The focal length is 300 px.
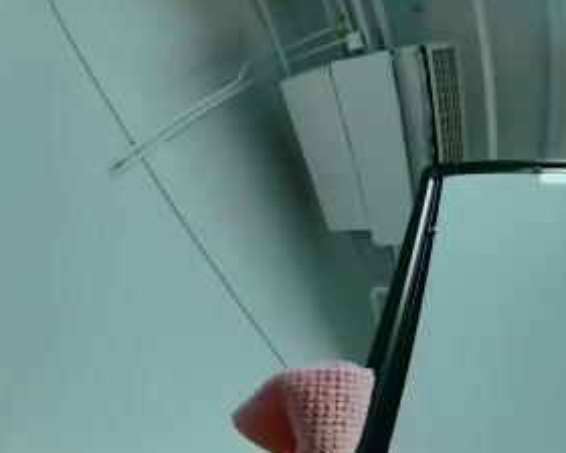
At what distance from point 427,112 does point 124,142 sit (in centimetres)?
120.9

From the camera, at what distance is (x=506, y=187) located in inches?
8.40

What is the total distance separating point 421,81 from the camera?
49.24 inches

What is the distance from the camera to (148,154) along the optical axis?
113.9cm

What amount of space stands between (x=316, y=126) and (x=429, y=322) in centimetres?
150.7

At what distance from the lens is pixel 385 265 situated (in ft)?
6.245

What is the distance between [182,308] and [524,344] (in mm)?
1200

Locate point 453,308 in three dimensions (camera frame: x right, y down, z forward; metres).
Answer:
(0.087, 0.038, 0.136)

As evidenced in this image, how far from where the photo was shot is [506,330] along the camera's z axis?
0.366 feet

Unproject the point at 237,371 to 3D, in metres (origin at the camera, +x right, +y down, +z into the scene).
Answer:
(-0.233, 0.666, 1.330)

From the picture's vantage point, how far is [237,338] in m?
1.375

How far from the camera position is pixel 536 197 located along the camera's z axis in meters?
0.188

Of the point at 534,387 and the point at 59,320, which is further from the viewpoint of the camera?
the point at 59,320

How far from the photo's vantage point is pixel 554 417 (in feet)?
0.231

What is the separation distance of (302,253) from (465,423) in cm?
186.3

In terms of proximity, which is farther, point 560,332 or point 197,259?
point 197,259

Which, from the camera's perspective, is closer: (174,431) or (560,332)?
(560,332)

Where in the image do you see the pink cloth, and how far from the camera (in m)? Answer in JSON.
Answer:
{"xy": [316, 445], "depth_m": 0.071}
